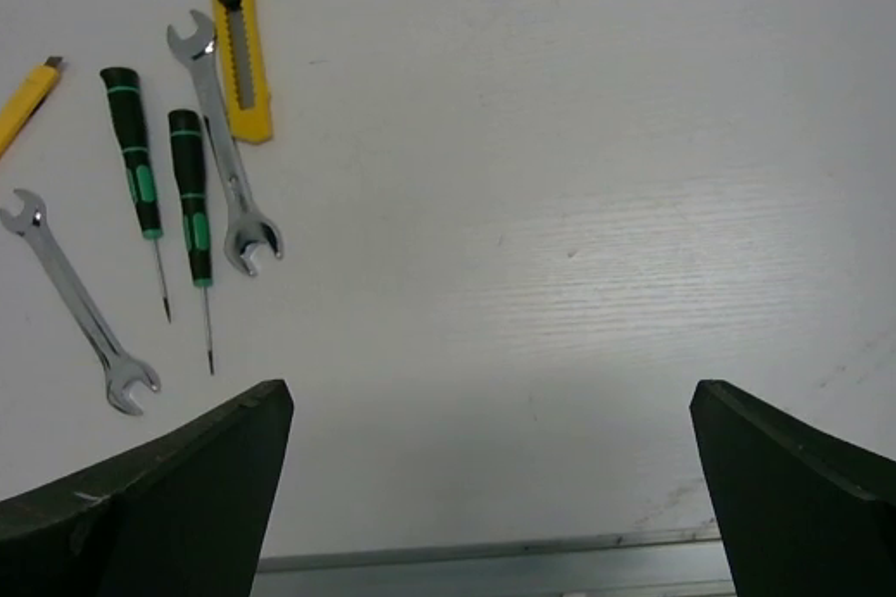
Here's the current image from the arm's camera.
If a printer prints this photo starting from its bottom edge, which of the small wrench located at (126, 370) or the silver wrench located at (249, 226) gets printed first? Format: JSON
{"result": "the small wrench"}
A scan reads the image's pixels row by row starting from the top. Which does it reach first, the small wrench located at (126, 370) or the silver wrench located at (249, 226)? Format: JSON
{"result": "the silver wrench"}
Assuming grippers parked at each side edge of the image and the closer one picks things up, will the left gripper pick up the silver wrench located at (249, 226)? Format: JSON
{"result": "yes"}
